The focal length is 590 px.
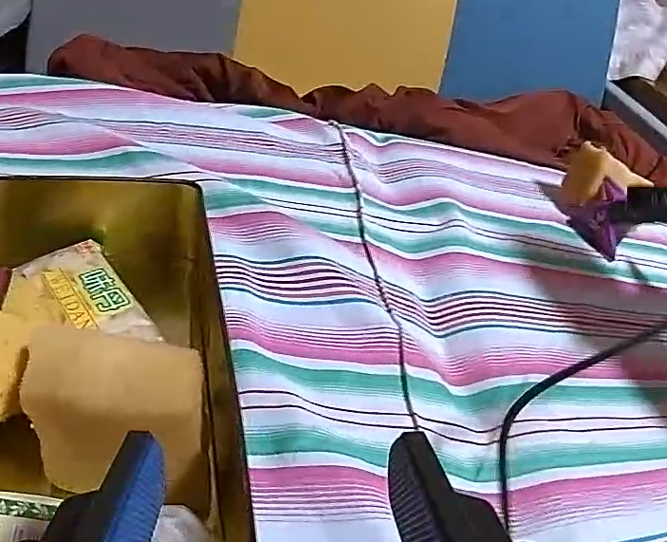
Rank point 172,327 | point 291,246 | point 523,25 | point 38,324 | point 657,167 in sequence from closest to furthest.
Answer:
point 38,324 < point 172,327 < point 291,246 < point 657,167 < point 523,25

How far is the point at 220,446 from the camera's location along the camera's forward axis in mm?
190

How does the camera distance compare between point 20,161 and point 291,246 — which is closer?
point 291,246

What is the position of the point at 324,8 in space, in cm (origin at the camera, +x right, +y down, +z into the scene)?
(-0.7, -44.6, 92.2)

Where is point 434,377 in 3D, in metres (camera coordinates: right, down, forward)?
(0.051, 0.053, 0.289)

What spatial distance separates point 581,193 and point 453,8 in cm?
62.1

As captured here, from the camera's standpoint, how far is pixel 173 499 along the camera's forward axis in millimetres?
192

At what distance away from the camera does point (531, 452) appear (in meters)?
0.26

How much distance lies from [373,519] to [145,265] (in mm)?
186

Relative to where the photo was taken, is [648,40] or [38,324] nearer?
[38,324]

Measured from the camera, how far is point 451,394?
289mm

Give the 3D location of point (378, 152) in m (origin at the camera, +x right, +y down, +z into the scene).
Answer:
(0.040, -0.104, 0.508)

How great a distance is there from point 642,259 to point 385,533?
381 millimetres

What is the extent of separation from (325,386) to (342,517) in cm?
7.2

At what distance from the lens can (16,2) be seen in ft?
2.62

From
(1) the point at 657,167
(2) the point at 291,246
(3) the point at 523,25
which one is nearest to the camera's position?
(2) the point at 291,246

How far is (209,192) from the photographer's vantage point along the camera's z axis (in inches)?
14.39

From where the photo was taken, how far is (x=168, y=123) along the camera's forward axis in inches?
17.60

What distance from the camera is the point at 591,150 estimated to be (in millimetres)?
473

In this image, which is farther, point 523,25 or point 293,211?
point 523,25

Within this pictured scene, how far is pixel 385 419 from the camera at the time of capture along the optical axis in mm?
260

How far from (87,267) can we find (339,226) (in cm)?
16.9

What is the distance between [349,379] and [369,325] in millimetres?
37
